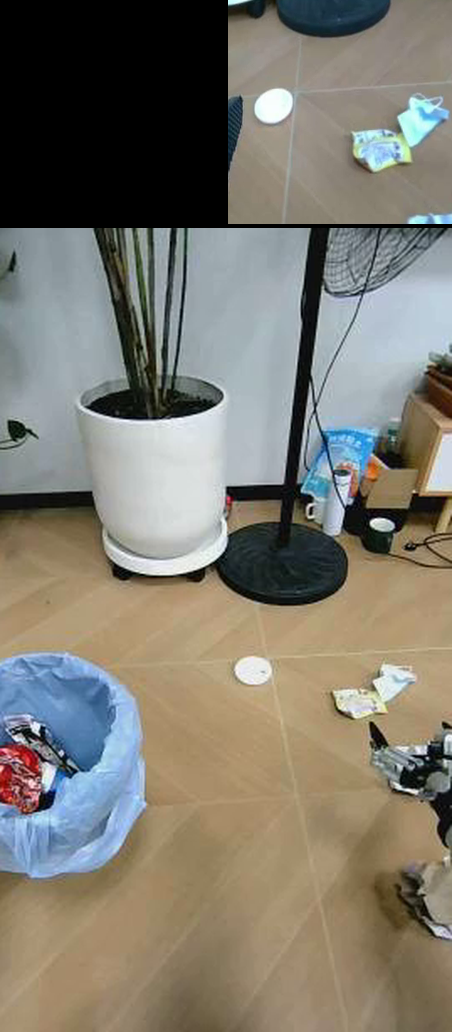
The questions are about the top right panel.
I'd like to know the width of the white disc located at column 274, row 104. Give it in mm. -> Best guess: 97 mm.
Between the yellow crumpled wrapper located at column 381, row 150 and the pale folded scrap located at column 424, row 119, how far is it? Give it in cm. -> Around 11.1 cm, point to point.
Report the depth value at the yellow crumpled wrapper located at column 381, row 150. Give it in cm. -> Approximately 57.1 cm.
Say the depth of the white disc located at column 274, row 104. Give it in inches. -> 26.7 in or so.
